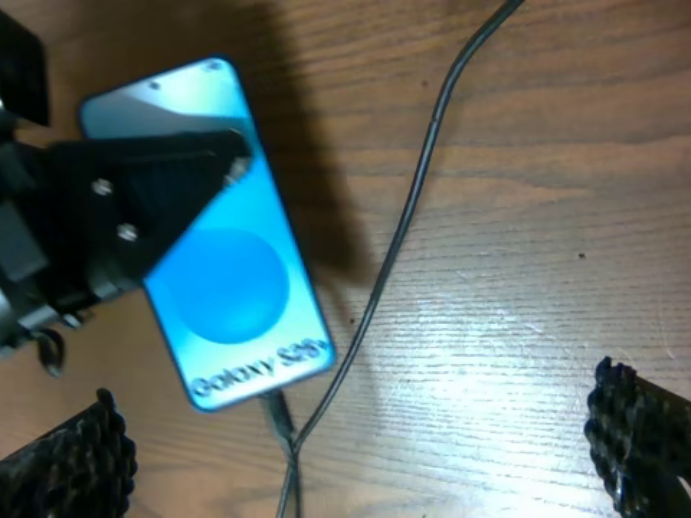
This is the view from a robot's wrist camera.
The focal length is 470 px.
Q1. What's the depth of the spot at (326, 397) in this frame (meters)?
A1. ~0.300 meters.

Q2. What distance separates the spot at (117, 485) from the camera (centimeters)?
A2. ~9.4 centimeters.

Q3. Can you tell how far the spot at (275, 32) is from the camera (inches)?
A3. ~9.7 inches.

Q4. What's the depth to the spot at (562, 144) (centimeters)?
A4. ~21.2 centimeters.

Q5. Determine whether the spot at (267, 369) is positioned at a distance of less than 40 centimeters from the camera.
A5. Yes.

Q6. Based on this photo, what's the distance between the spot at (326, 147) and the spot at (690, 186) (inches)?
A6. ~6.7 inches.

